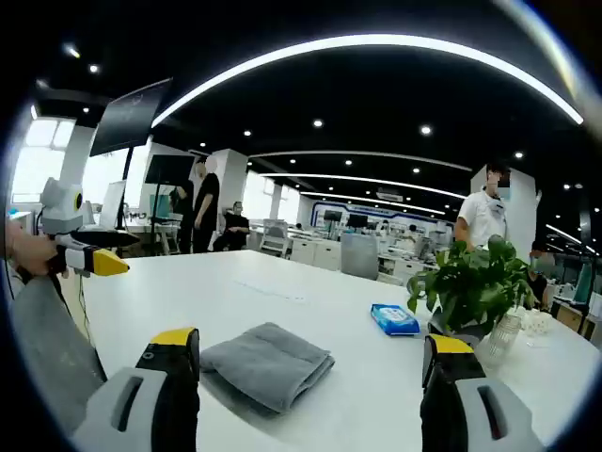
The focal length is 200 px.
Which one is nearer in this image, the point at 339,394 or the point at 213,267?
the point at 339,394

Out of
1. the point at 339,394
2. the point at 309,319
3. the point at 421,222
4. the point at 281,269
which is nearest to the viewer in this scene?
the point at 339,394

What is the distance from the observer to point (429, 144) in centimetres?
274.6

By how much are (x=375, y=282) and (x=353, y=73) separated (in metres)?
2.45

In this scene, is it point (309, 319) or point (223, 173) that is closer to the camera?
point (309, 319)

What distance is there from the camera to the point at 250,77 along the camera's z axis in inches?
80.22

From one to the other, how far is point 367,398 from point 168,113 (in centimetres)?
417.7

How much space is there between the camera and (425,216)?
488.5cm

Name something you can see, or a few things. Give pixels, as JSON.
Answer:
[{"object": "plant", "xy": [480, 282]}]

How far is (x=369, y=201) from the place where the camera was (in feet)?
17.02

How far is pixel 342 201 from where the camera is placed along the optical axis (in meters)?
5.40

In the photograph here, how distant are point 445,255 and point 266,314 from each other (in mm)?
533

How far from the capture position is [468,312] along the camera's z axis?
32.6 centimetres

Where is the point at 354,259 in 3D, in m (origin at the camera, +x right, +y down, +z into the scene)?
(0.401, 0.167, 1.711)

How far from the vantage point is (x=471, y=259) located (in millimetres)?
358

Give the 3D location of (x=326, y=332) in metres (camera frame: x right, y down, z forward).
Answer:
(0.044, 0.222, 0.440)

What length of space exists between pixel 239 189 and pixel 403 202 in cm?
423.6

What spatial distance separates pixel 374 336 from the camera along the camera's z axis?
44.9 centimetres
